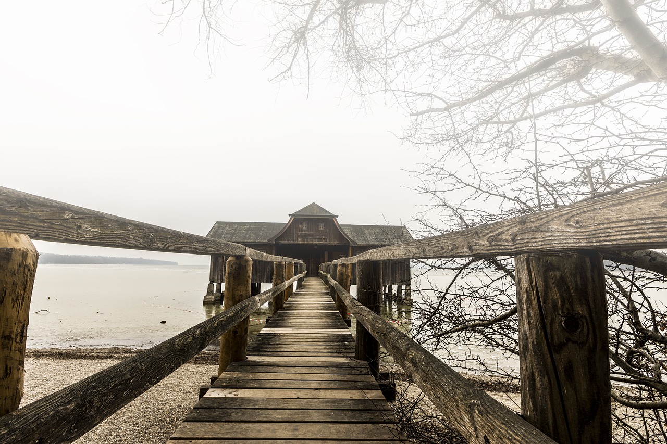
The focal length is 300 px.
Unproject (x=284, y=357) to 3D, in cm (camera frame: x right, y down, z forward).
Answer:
(-63, 177, 395)

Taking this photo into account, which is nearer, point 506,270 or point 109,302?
point 506,270

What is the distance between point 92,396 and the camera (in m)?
0.98

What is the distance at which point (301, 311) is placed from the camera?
7652 millimetres

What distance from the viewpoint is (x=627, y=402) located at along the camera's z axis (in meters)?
2.10

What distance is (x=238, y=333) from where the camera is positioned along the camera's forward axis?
3.49m

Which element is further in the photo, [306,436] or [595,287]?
[306,436]

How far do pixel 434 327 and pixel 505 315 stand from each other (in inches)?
24.8

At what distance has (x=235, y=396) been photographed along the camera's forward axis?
266 cm

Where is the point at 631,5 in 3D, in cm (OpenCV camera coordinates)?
(359, -260, 365)

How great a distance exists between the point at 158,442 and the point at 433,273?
5.12m

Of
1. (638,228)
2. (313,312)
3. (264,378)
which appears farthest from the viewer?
(313,312)

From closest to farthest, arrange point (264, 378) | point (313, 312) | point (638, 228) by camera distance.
point (638, 228), point (264, 378), point (313, 312)

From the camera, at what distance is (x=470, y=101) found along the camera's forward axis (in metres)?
5.49

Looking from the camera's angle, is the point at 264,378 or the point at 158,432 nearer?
the point at 264,378

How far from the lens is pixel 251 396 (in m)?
2.69

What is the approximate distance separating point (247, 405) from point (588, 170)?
340 centimetres

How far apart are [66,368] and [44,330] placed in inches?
321

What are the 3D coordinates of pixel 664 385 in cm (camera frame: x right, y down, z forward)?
(206, 102, 189)

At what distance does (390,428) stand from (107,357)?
10.4 m

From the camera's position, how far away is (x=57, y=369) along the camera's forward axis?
26.1 feet

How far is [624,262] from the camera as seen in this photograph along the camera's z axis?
6.32 ft

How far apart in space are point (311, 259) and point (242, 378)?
22.7 meters
